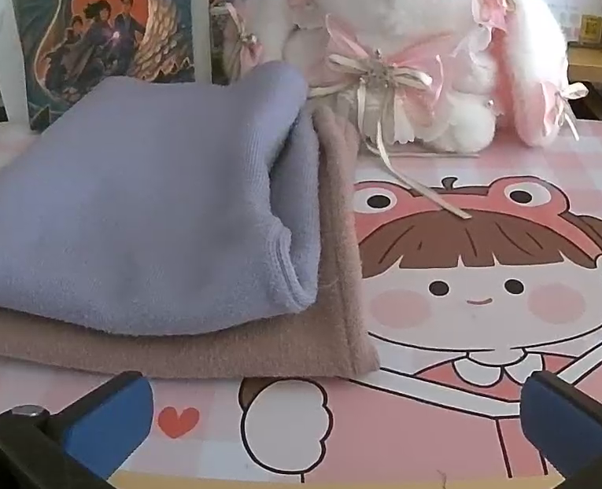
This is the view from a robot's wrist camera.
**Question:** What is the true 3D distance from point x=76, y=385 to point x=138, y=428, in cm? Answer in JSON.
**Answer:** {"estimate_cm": 14.1}

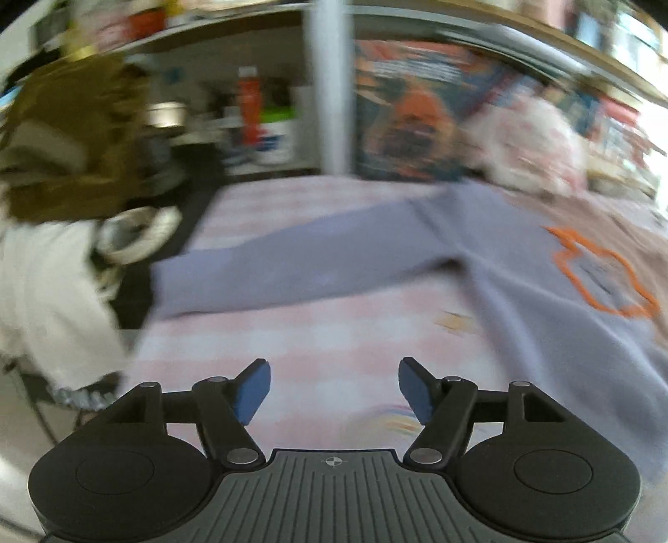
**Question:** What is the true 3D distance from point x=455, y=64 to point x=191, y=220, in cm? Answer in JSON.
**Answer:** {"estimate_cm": 43.7}

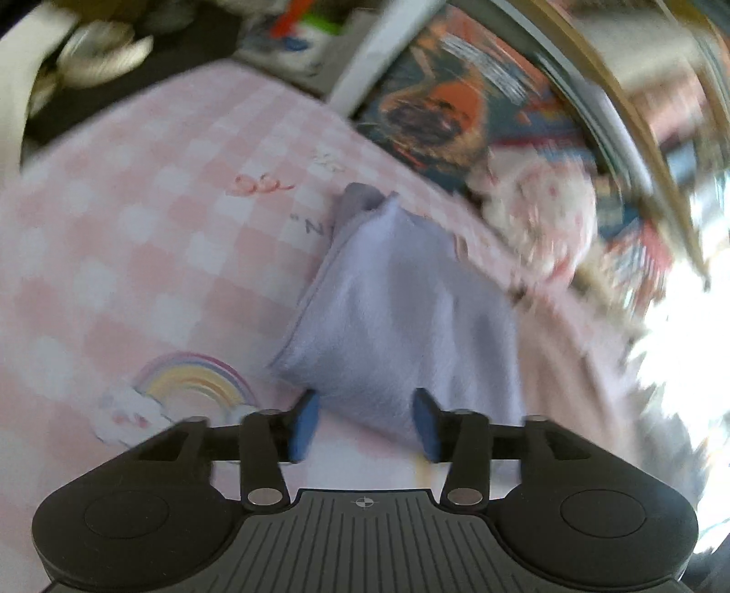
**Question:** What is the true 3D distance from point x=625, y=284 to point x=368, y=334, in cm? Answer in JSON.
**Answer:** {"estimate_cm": 78.0}

